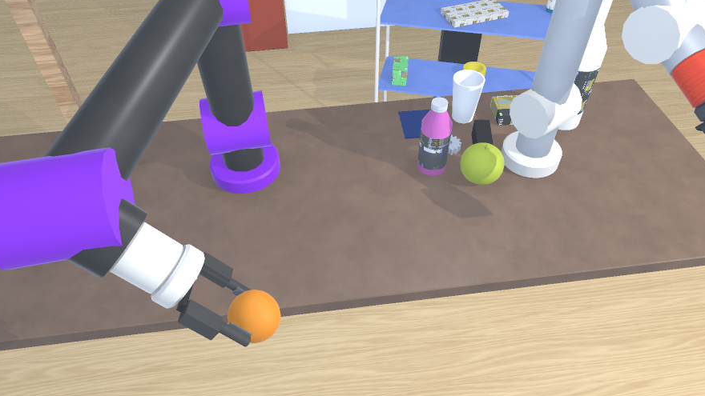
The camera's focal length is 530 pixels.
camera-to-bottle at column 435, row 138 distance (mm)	1002
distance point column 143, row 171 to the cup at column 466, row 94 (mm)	694
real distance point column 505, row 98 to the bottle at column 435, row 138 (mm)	297
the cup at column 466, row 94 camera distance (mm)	1120
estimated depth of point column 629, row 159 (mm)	1097
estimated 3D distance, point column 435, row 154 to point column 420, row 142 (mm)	36
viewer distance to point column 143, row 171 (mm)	1090
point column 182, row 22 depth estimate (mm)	661
